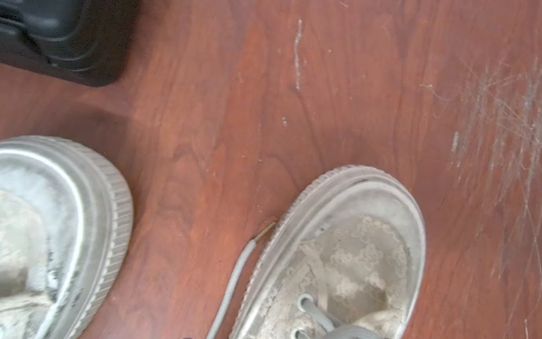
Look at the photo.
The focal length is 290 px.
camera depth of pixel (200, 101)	20.7 centimetres
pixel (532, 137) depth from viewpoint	24.8 centimetres
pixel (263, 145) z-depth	20.8 centimetres
